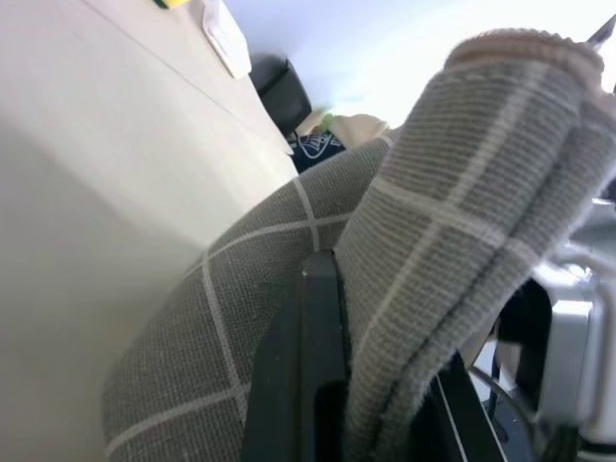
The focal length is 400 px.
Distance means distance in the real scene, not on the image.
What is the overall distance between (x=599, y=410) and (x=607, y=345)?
1.8 cm

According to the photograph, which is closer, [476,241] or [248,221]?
[476,241]

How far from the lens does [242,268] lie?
0.10 metres

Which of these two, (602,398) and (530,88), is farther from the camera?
(602,398)

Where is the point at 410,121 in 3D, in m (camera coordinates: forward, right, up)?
(0.071, 0.018, 0.020)

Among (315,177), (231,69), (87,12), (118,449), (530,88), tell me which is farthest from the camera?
(231,69)

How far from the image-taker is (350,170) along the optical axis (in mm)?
118

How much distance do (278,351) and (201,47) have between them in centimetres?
50.6

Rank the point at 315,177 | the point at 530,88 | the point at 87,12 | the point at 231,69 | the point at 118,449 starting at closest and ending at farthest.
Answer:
the point at 530,88
the point at 118,449
the point at 315,177
the point at 87,12
the point at 231,69

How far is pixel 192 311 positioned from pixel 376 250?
0.169ft

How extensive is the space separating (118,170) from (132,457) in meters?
0.15

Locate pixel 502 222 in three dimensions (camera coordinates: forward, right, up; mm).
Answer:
(55, 27, 1)

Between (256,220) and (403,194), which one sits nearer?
(403,194)

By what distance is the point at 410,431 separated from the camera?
0.189ft

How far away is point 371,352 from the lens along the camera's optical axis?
58 mm

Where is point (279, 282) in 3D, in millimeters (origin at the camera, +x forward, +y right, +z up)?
(101, -7, -13)

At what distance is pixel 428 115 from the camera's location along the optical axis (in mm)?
67

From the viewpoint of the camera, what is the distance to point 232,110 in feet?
1.57

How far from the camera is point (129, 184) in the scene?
195mm

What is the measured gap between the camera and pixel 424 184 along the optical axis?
62 mm

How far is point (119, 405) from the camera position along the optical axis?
90 millimetres

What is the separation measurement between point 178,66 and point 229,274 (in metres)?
0.33

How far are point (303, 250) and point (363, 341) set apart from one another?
0.05 meters
